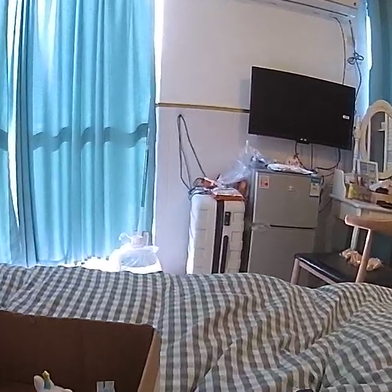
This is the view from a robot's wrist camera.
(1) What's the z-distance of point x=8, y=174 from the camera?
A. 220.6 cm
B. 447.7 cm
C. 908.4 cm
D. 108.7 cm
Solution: A.
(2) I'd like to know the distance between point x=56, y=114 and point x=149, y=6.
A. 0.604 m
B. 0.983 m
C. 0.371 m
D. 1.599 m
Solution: B.
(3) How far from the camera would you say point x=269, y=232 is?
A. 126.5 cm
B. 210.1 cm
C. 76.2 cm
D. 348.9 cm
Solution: B.
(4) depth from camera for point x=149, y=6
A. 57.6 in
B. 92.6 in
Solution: B.
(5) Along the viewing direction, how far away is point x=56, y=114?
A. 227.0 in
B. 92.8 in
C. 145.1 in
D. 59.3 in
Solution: B.
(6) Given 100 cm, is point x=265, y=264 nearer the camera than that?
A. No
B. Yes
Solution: A.
